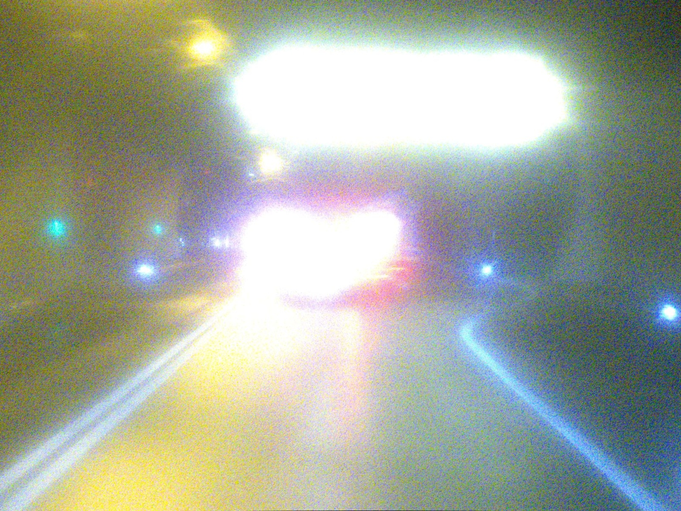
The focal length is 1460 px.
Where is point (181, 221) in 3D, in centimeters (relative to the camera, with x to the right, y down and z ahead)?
(-413, -87, 3782)

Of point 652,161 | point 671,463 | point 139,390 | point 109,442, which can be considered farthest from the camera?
point 652,161

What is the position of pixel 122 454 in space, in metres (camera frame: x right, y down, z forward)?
(-1.44, 1.31, 9.67)

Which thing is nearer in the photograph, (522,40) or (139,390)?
(139,390)

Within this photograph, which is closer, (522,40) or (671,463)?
(671,463)

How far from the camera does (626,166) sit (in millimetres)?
37620

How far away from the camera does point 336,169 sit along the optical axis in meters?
38.0

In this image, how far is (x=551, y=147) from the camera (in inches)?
1489

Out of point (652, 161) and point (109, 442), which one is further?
point (652, 161)

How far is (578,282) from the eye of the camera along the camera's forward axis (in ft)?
124

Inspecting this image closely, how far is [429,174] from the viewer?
125 feet

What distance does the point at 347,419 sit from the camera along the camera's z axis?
3800cm

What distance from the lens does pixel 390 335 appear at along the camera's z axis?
3804cm

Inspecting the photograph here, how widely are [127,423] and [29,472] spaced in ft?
7.08

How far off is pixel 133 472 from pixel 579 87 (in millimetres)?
30184

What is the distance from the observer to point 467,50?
37731 mm

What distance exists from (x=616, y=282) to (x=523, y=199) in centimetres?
322

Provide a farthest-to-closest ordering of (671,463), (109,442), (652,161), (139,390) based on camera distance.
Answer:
(652,161) → (139,390) → (109,442) → (671,463)

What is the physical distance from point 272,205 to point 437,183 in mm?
4347

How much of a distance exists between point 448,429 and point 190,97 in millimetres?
10843

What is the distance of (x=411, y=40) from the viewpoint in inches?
1484

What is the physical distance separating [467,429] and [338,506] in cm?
387

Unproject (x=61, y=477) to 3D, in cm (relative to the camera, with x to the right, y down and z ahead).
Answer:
(-169, 134, 885)
